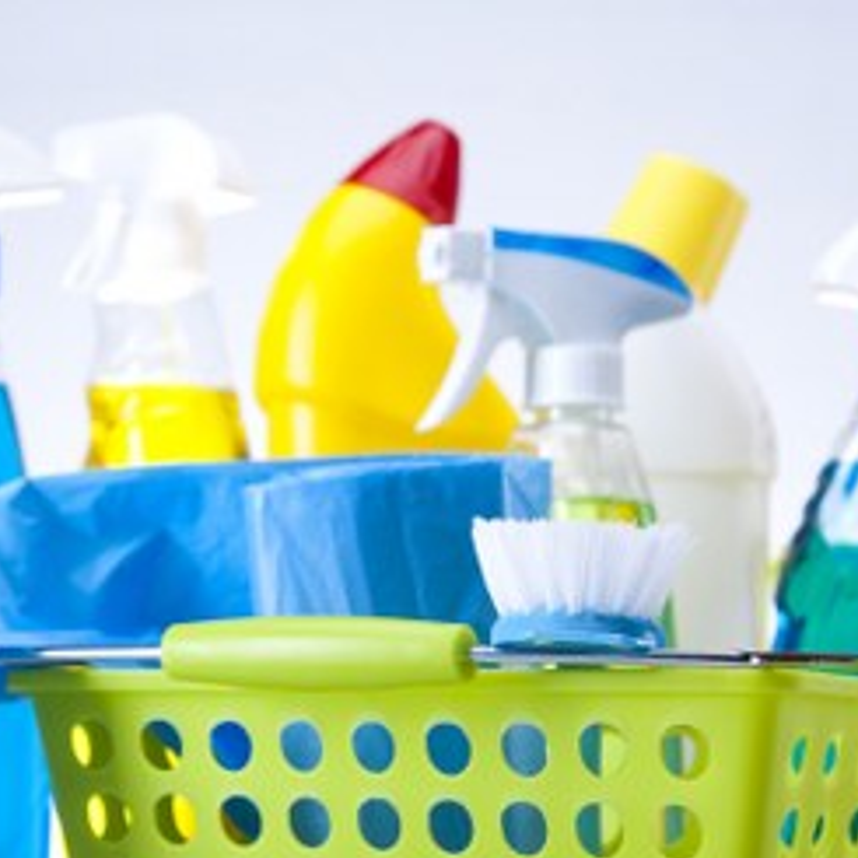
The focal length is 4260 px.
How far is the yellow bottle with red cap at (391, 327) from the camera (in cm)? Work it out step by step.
Edge pixels: (422, 120), (422, 450)
Physical size: about 11.3 cm
Size in the image = 450 - 120 = 330 px
Depth = focal length * physical size / size in the image = 4260 * 11.3 / 330 = 145.9 cm
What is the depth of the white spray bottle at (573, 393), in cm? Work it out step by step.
Edge pixels: (562, 234), (562, 519)
Physical size: about 9.0 cm
Size in the image = 519 - 234 = 285 px
Depth = focal length * physical size / size in the image = 4260 * 9.0 / 285 = 134.5 cm
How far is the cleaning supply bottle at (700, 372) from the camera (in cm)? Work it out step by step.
Edge pixels: (668, 153), (728, 650)
Physical size: about 17.8 cm
Size in the image = sqrt((728 - 668)^2 + (650 - 153)^2) = 501 px
Depth = focal length * physical size / size in the image = 4260 * 17.8 / 501 = 151.4 cm
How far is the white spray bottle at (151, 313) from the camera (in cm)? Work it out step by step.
Edge pixels: (140, 115), (178, 464)
Physical size: about 12.5 cm
Size in the image = sqrt((178 - 140)^2 + (464 - 115)^2) = 351 px
Depth = focal length * physical size / size in the image = 4260 * 12.5 / 351 = 151.7 cm
